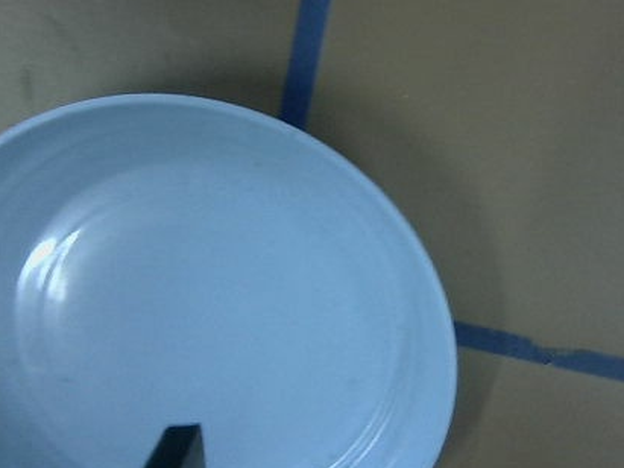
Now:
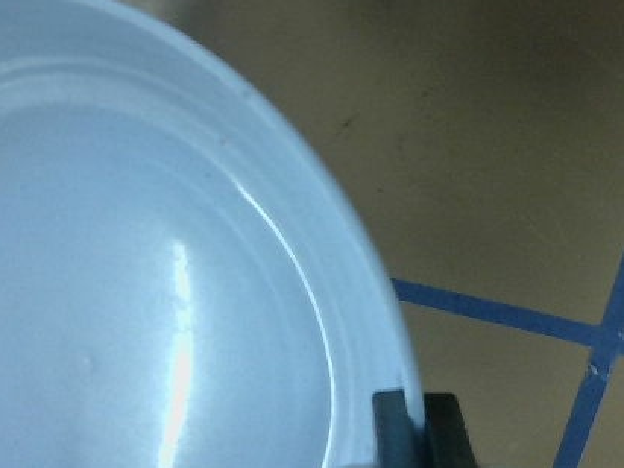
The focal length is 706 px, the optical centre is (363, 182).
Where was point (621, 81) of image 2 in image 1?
[248, 2]
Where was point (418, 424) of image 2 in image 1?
on the gripper
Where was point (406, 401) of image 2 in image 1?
on the gripper
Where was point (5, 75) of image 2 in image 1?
out of view
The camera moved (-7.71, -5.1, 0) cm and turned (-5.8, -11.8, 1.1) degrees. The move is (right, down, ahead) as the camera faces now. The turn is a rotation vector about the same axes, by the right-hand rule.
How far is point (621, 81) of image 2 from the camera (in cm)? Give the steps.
In image 1: (248, 2)
Lens distortion: small
Without the rotation = (248, 2) rotated by (5.8, 11.8, -1.1) degrees = (389, -73)
Shift in x = 389 - 621 = -232 px
Pixels from centre = 389 - 363 = 26 px
Depth = (focal length * move right - pixels from centre * move ahead) / shift = (706 * (-7.71) - 26 * 0) / (-232) = (-5443.26 - 0) / (-232) = -5443.26 / (-232) = 23.5 cm
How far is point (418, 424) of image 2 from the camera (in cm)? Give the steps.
In image 1: it moves with the camera, so can't triangulate
Depth ~ 14.3 cm
